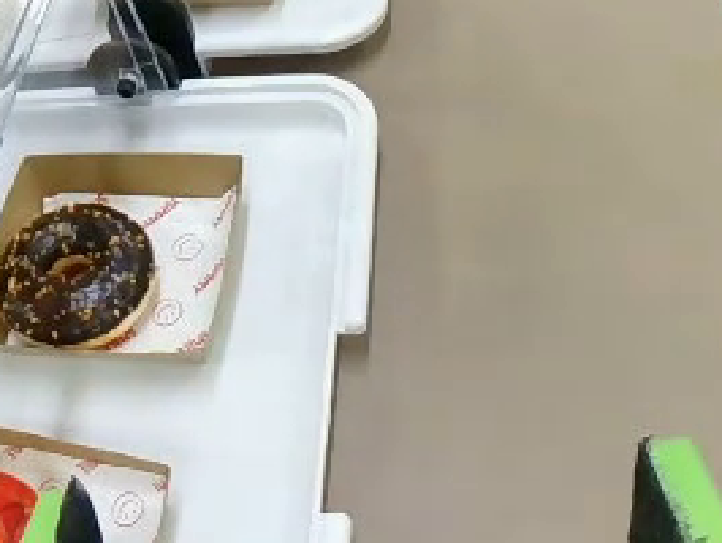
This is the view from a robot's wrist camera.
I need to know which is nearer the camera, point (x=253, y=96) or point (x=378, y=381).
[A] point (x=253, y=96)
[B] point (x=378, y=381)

[B] point (x=378, y=381)

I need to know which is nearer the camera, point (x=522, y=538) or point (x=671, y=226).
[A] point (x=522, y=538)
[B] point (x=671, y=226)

[A] point (x=522, y=538)

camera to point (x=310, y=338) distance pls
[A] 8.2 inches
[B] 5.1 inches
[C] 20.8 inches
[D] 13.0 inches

[C] 20.8 inches

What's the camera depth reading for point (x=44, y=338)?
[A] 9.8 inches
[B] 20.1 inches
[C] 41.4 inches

[B] 20.1 inches

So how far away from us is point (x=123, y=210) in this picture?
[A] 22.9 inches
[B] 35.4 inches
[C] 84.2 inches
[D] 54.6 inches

[A] 22.9 inches

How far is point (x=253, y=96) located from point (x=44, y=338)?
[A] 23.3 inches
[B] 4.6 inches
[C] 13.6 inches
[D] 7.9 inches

[D] 7.9 inches

